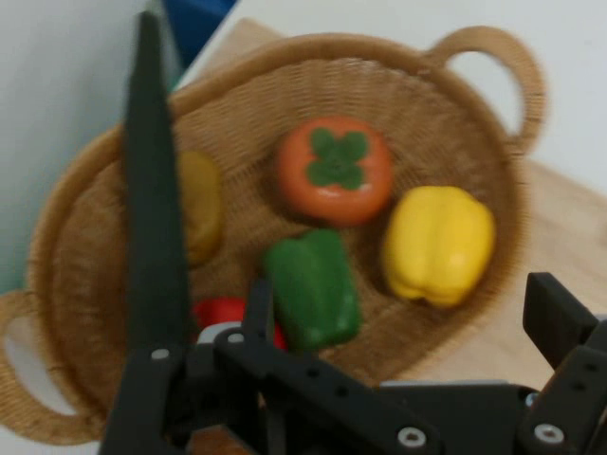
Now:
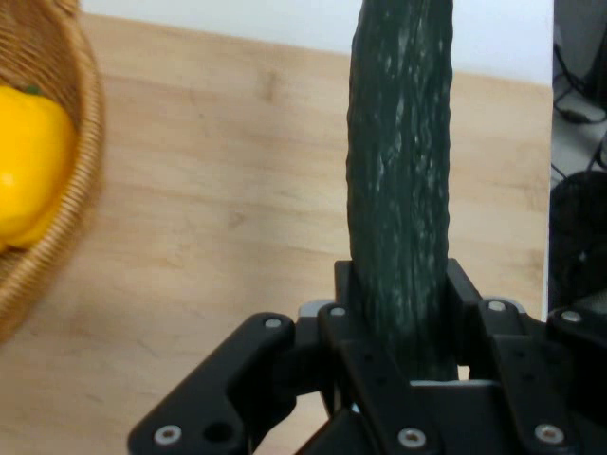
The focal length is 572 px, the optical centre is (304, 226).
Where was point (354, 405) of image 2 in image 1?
on the gripper
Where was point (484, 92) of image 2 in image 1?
out of view
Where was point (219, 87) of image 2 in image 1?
[569, 225]
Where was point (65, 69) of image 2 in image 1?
[484, 184]
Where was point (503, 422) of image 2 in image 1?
on the gripper
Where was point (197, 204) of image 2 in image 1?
hidden
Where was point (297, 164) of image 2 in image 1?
out of view
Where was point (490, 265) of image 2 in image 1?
out of view
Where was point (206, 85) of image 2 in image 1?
[559, 220]
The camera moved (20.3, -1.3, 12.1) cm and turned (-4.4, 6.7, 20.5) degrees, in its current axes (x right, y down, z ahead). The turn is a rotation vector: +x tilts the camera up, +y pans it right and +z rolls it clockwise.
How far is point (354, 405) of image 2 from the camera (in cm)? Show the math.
In image 1: it moves with the camera, so can't triangulate
Depth by eye ≈ 11.1 cm
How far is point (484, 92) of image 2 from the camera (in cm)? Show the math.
In image 1: out of view, so can't triangulate
Depth by eye ≈ 39.1 cm
